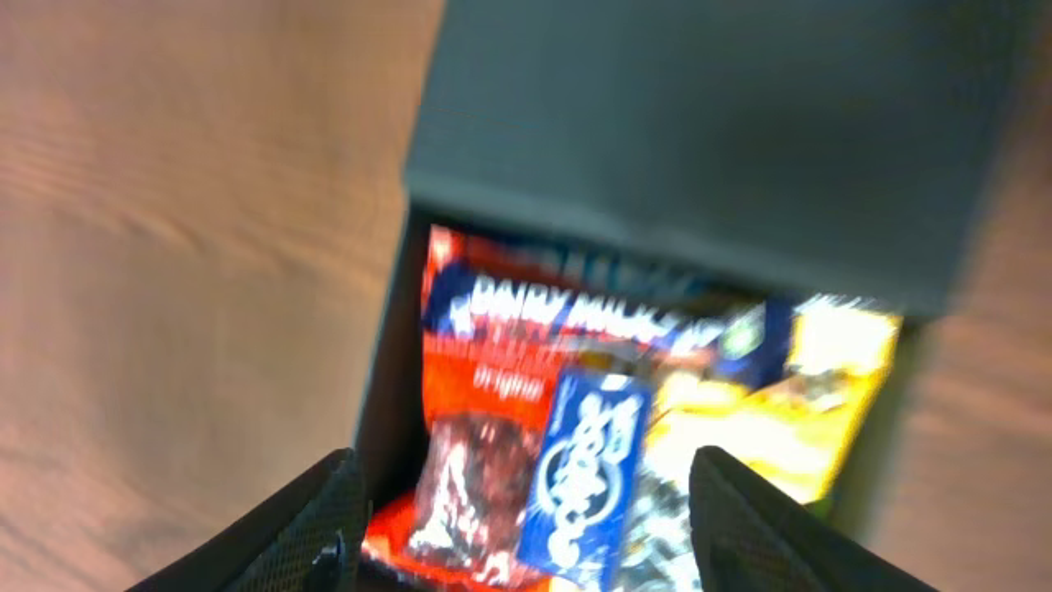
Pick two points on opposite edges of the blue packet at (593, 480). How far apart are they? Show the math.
Physical size ≈ 3.6 cm
Edges: (537, 469), (632, 488)
Size in the image = √((632 − 537)² + (488 − 469)²) = 97 px
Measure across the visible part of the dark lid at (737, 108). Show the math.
Physical size ≈ 19.3 cm
Edges: (437, 47), (988, 160)
Size in the image = √((988 − 437)² + (160 − 47)²) = 562 px
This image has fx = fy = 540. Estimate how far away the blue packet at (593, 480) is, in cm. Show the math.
Depth = focal length × physical size / size in the image = 540 × 3.6 / 97 = 20.0 cm
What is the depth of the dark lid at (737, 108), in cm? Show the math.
Depth = focal length × physical size / size in the image = 540 × 19.3 / 562 = 18.5 cm
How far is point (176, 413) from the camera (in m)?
0.36
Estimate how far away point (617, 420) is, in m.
0.20
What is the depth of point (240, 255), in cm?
34.1
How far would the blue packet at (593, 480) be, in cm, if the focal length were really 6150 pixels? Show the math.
Depth = focal length × physical size / size in the image = 6150 × 3.6 / 97 = 228.2 cm
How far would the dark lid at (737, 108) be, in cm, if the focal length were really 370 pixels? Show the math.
Depth = focal length × physical size / size in the image = 370 × 19.3 / 562 = 12.7 cm
